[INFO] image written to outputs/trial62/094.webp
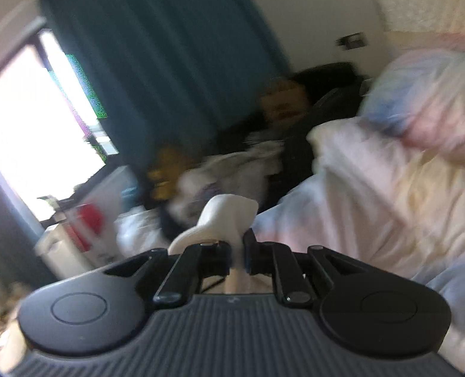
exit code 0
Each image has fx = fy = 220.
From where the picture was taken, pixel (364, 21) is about 765 millimeters away.
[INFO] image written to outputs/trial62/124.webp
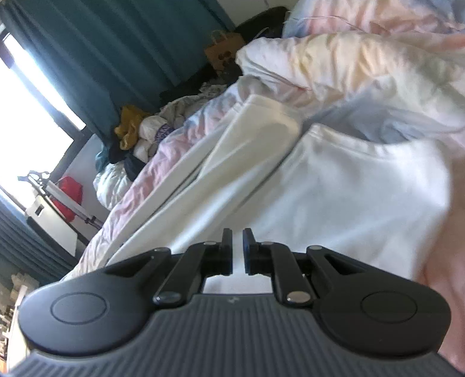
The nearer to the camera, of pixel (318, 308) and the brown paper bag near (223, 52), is pixel (318, 308).
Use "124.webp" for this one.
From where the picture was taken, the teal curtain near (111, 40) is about 1061 millimeters away.
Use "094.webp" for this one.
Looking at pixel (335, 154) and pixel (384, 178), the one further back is pixel (335, 154).
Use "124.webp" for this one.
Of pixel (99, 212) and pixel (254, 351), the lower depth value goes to pixel (254, 351).
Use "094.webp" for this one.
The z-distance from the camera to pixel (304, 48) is 1183 millimeters.
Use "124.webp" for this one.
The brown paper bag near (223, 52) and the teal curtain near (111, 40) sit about 772 millimeters from each other.
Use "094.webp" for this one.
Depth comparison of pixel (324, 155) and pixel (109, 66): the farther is pixel (109, 66).
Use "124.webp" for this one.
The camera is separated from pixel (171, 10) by 1139 millimeters.
